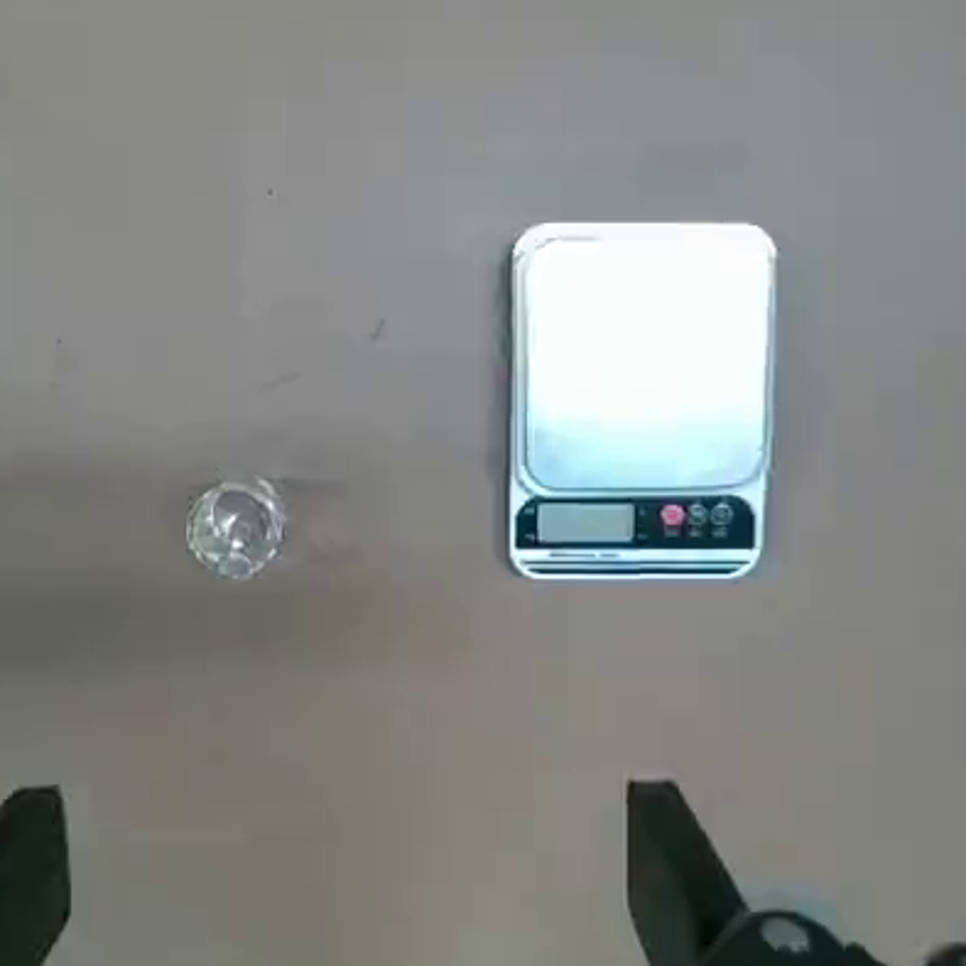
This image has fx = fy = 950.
Q1. What translation, sideways and vertical only, points the jaws at the white electronic scale located at (646,368)? Measure in centimeters.
A1. Right by 13.9 centimetres, up by 5.9 centimetres

Q2. In order to align with the measuring cup located at (234,528), should the arm translate left or right?
A2. Left

Q3. What advance is still needed to bring the fingertips level with the measuring cup located at (234,528)? Measure in centimeters.
A3. Roughly 41.2 centimetres

Q4. What's the along-axis gap between the gripper tips and the white electronic scale located at (646,368)? Measure in centimeters.
A4. Roughly 38.0 centimetres

